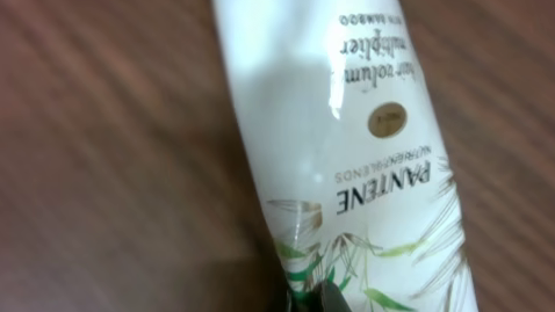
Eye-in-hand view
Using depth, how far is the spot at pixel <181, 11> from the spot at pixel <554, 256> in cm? 15.3 cm
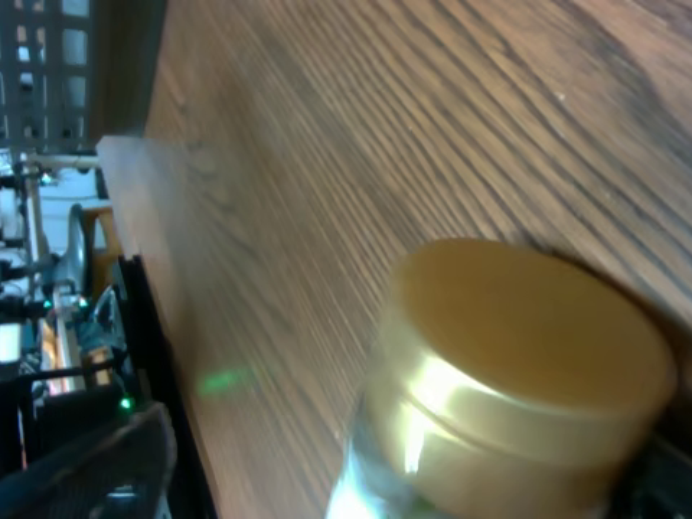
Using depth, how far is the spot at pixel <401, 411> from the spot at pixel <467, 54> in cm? 9.0 cm
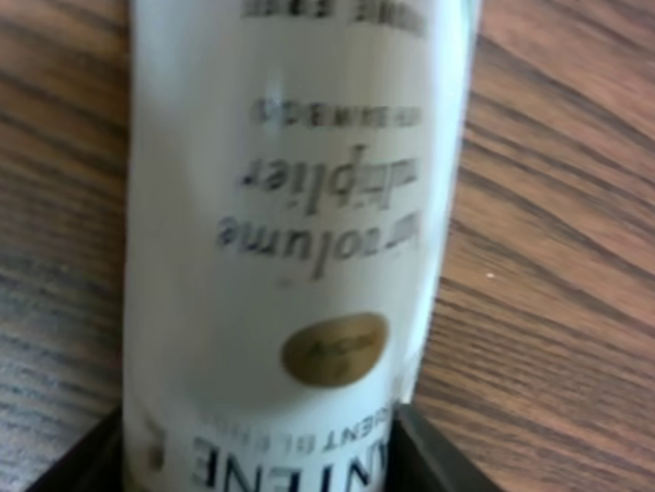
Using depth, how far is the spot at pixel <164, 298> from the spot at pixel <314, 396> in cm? 2.4 cm
